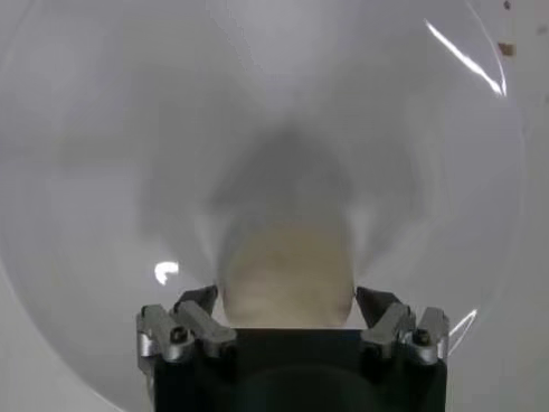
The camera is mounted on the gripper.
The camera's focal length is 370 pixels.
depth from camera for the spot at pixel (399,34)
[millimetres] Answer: 234 mm
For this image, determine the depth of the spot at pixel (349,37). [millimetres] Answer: 232 mm
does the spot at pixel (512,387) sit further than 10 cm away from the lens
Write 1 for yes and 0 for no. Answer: 1
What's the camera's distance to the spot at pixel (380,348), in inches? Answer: 5.9 in
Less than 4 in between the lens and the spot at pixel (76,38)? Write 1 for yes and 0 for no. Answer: 0
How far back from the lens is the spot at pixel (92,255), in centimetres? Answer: 22.4 cm
